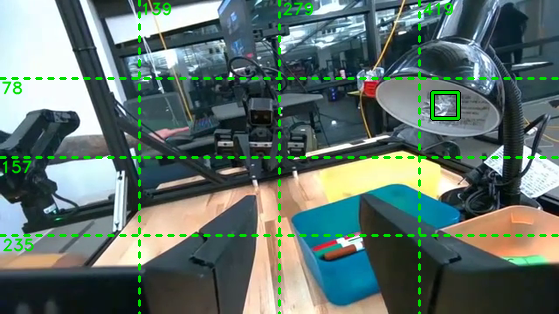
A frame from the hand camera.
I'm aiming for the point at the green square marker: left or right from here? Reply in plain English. Going by the photo, right.
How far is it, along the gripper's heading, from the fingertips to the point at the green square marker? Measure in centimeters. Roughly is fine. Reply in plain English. Looks like 22 cm.
